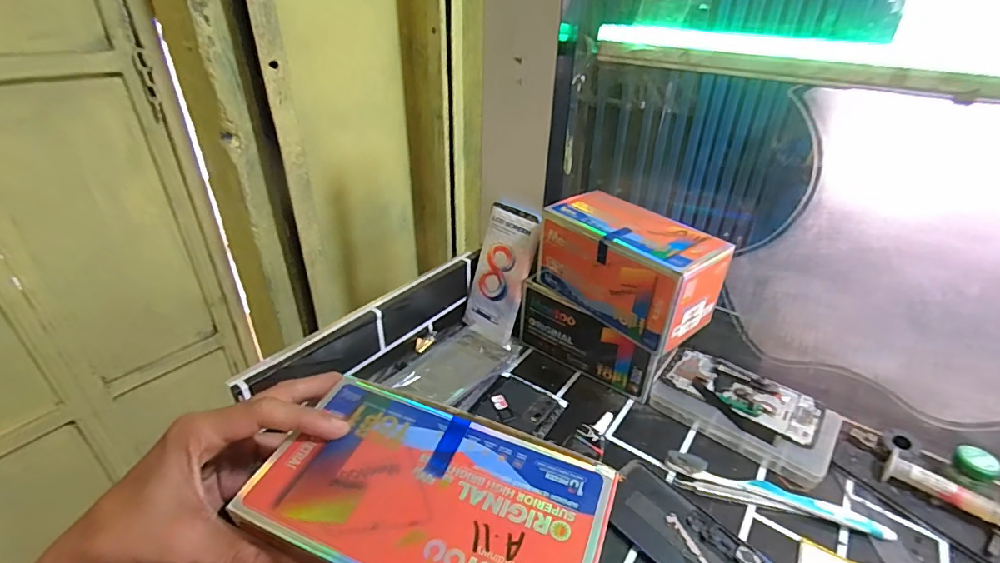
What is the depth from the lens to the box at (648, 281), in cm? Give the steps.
Opposite edges: (541, 235), (716, 305)
True size across the view ≈ 20.4 cm
Size in the image = √((716 − 541)² + (305 − 235)²) = 188 px
Focal length ≈ 470 px
Depth = focal length × true size / size in the image = 470 × 20.4 / 188 = 51.0 cm
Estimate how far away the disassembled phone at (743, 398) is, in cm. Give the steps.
Opposite edges: (671, 364), (818, 426)
True size across the view ≈ 17.5 cm
Size in the image = √((818 − 671)² + (426 − 364)²) = 160 px
Depth = focal length × true size / size in the image = 470 × 17.5 / 160 = 51.4 cm
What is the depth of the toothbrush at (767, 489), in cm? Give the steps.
Opposite edges: (665, 460), (894, 540)
True size across the view ≈ 22.3 cm
Size in the image = √((894 − 665)² + (540 − 460)²) = 243 px
Depth = focal length × true size / size in the image = 470 × 22.3 / 243 = 43.1 cm
